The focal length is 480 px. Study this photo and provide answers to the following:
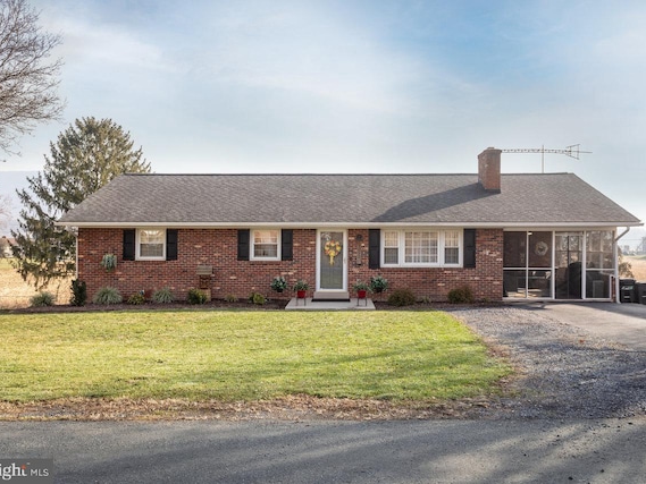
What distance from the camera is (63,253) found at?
27.9 metres

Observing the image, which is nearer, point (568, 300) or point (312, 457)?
point (312, 457)

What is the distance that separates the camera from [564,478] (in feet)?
11.8

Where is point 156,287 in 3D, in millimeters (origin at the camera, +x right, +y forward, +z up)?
(-5462, 16027, -1488)

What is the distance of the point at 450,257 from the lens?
52.1 feet

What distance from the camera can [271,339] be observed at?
30.5ft

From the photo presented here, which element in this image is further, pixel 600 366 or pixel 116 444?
pixel 600 366

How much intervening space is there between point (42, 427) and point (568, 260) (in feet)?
51.9

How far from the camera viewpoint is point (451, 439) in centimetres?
435

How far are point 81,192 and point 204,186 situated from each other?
44.9 ft

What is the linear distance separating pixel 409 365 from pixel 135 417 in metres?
3.77

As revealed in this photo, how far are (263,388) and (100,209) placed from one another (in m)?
12.8

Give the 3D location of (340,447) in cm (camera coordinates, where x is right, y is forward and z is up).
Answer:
(15, 420, -179)

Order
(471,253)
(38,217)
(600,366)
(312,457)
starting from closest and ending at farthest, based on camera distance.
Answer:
(312,457)
(600,366)
(471,253)
(38,217)

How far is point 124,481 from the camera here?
368 cm

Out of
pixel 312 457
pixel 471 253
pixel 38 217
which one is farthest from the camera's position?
pixel 38 217

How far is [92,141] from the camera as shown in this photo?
30140 mm

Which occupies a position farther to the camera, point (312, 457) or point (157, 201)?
point (157, 201)

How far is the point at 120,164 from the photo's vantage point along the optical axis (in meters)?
30.3

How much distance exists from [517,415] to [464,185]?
1490 cm

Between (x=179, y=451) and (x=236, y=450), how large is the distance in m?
0.48

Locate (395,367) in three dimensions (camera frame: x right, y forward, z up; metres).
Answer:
(1.05, 6.93, -1.81)

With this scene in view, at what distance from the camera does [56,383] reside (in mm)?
6177
